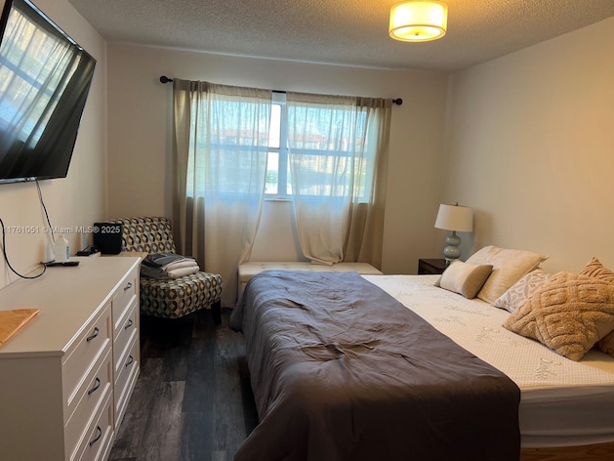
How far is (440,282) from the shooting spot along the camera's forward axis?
334cm

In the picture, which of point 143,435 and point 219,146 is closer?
point 143,435

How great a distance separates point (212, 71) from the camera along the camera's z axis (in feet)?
13.5

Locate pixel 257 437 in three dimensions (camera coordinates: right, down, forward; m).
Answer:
(-0.18, 0.76, 1.62)

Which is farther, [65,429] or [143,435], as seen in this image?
[143,435]

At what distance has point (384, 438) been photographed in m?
1.57

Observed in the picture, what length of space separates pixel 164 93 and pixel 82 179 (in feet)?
4.02

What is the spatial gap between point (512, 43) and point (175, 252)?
3.37 m

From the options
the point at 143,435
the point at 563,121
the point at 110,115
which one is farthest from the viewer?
the point at 110,115

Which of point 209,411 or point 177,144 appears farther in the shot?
point 177,144

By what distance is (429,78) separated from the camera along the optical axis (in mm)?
4592

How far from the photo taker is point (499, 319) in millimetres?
2616

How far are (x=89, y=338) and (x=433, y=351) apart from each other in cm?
148

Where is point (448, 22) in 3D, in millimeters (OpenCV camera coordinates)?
(979, -1435, 3020)

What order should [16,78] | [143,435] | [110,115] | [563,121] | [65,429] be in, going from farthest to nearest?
[110,115]
[563,121]
[143,435]
[16,78]
[65,429]

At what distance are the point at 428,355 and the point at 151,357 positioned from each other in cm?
211

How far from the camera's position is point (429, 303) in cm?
287

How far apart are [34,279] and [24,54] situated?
3.53 feet

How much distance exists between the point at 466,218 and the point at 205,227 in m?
2.45

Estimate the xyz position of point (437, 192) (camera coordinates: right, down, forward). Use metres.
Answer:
(1.44, -0.41, 4.81)

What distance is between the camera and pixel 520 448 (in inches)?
67.9

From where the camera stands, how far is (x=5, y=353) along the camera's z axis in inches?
53.9

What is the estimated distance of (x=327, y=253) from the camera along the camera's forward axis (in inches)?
178
